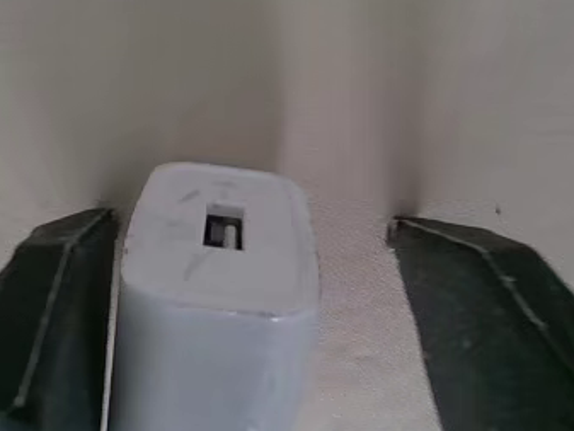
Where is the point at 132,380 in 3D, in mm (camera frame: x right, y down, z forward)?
(-19, 20, 80)

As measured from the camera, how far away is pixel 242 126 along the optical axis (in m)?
0.10

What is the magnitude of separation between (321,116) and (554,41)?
3.5 centimetres

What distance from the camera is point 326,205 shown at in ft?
0.35

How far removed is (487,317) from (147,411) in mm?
41

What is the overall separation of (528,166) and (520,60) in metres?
0.02

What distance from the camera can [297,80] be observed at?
98mm

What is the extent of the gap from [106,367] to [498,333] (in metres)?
0.05

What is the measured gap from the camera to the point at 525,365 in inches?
2.88

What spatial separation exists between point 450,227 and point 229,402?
0.122ft

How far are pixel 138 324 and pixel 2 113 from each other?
0.04 meters

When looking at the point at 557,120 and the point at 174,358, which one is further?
the point at 557,120

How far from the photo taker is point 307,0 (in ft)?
0.31

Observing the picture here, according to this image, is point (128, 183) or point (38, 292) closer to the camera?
point (38, 292)

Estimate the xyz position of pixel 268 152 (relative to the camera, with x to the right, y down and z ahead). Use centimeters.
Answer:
(-0.3, -1.0, 10.3)

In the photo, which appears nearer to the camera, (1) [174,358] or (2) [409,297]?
(1) [174,358]

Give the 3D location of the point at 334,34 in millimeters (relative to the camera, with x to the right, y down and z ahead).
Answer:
(7, -26, 96)

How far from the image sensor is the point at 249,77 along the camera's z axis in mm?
97

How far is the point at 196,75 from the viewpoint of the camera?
97mm

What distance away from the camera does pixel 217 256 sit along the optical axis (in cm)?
8.2

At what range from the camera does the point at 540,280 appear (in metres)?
0.08
